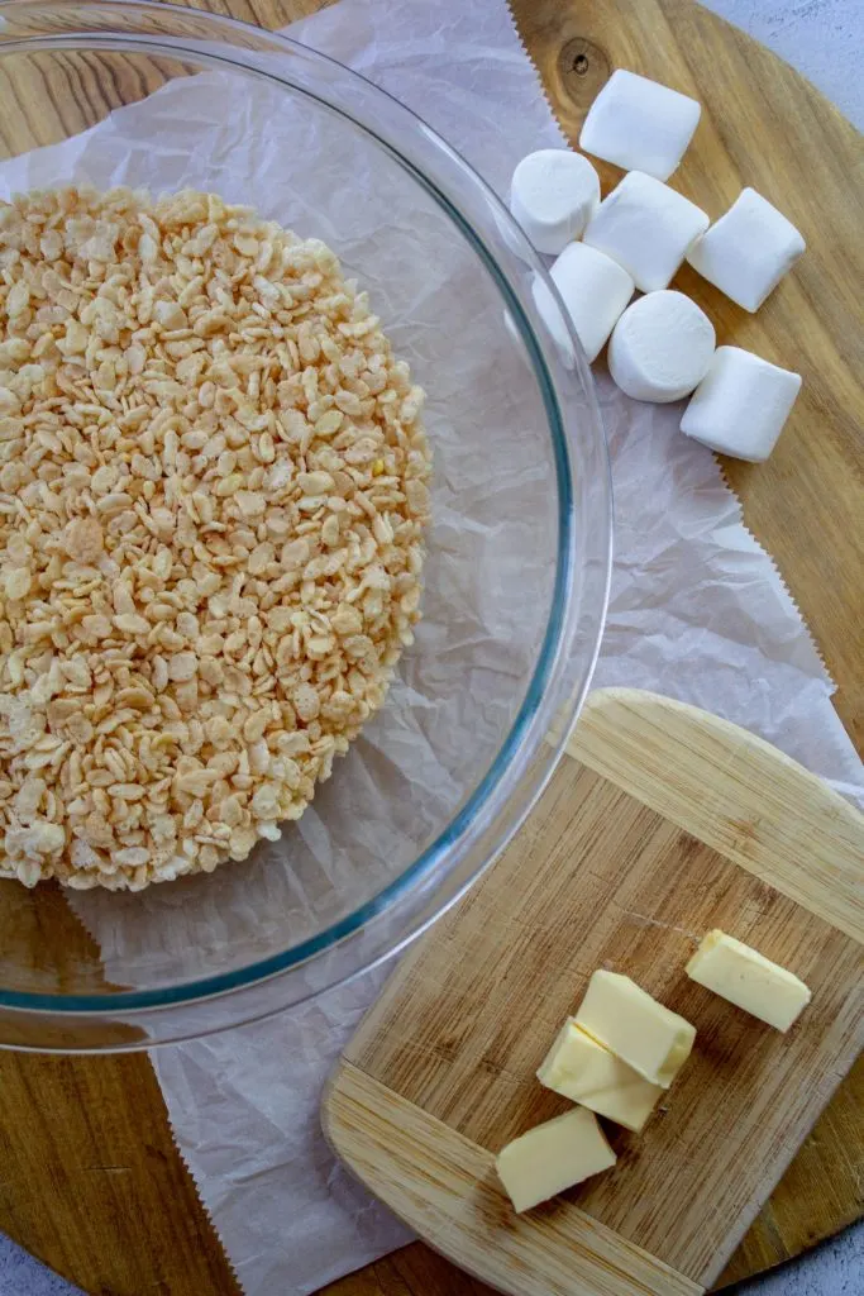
I want to know how far the pat of butter near (748, 980) is from the camera. Report lengths in centimetres. Digits only.
=> 45.3
Checking: how far is the white marshmallow near (645, 229) from the pat of butter near (748, 980) in centimetres? Digits only.
=> 20.1
Give the depth of the white marshmallow near (645, 229) relative to the camera. Report lengths in centimetres. Digits only.
=> 46.8
What's the distance to the point at (127, 137) from the camera position in centimetres? Digits only.
=> 46.2
What's the z-distance of the point at (359, 166) from the camera in centimetres? Digits only.
=> 45.6
Compute the depth of the point at (8, 137) in camera coordinates. Report lengths in centimetres. Digits only.
=> 46.4
